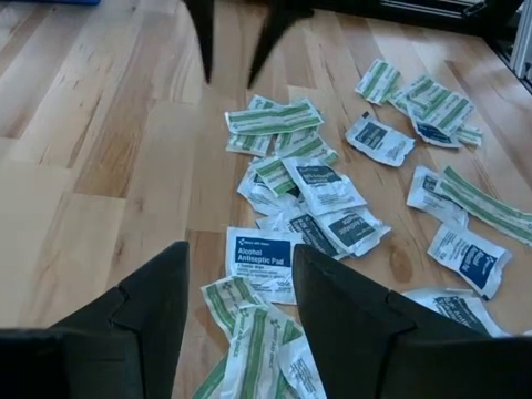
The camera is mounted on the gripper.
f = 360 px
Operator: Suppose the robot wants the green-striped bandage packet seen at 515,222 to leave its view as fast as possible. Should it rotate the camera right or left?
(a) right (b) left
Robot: b
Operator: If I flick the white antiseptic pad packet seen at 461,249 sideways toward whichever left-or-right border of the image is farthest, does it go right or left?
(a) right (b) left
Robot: b
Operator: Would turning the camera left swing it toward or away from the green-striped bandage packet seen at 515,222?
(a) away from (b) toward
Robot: a
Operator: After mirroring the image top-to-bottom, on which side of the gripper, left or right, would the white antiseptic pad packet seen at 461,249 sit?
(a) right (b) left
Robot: a
